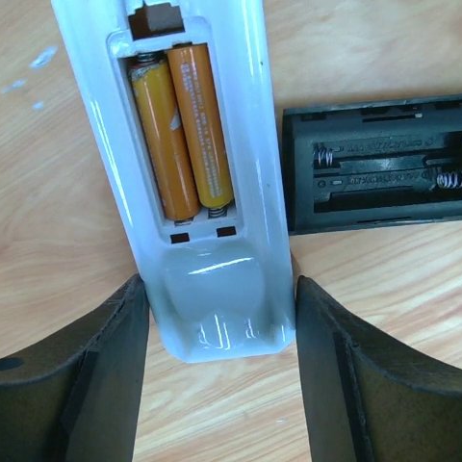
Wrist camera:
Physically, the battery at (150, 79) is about 0.045 metres in length.
